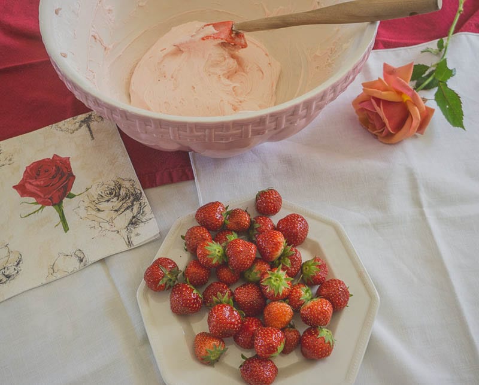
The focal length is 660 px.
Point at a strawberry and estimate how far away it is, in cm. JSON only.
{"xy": [247, 332], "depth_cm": 54.6}
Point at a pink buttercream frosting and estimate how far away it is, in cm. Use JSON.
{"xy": [203, 75], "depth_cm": 65.5}
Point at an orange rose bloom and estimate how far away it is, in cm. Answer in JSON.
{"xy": [392, 106], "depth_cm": 65.5}
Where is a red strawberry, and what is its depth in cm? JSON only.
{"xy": [161, 274], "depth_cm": 56.4}
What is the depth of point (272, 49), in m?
0.70
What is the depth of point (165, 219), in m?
0.63
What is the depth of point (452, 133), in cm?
67.8
